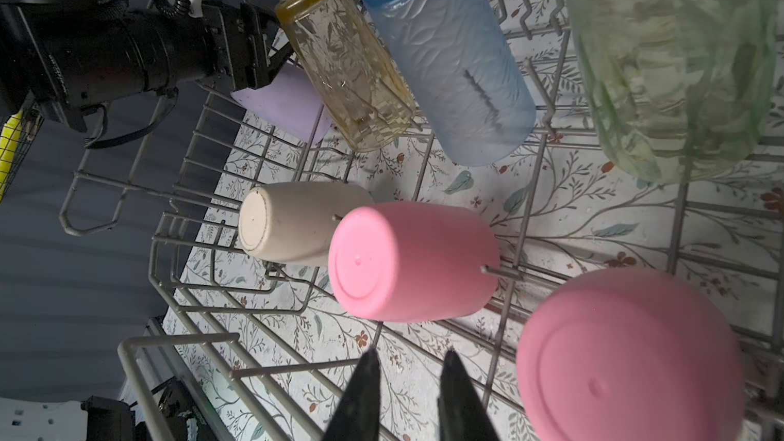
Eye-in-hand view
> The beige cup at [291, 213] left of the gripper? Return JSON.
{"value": true}
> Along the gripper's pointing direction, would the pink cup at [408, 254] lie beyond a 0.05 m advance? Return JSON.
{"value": true}
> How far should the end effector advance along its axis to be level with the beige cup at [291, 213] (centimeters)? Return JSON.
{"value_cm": 17.5}
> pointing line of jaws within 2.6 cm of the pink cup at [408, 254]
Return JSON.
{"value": false}
